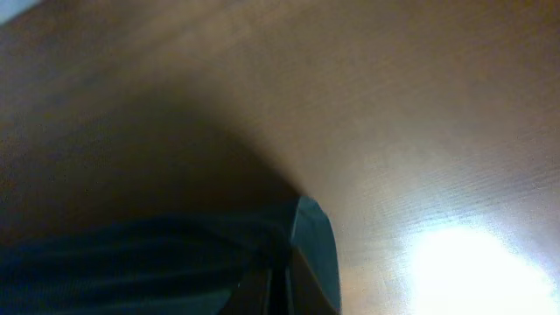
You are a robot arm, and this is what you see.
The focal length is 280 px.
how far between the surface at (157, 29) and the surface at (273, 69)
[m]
0.144m
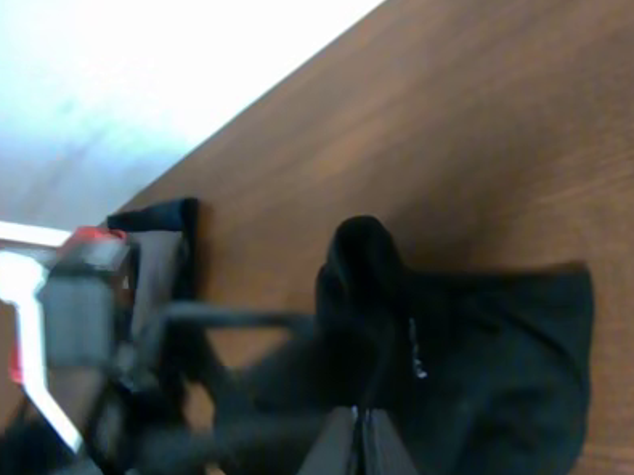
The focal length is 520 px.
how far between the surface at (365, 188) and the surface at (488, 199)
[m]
0.133m
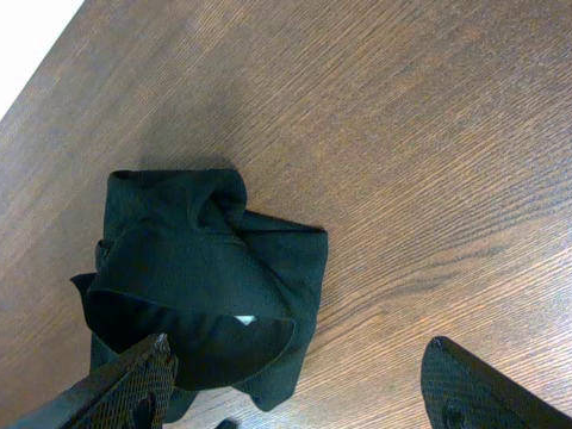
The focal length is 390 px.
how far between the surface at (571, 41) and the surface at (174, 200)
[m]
0.300m
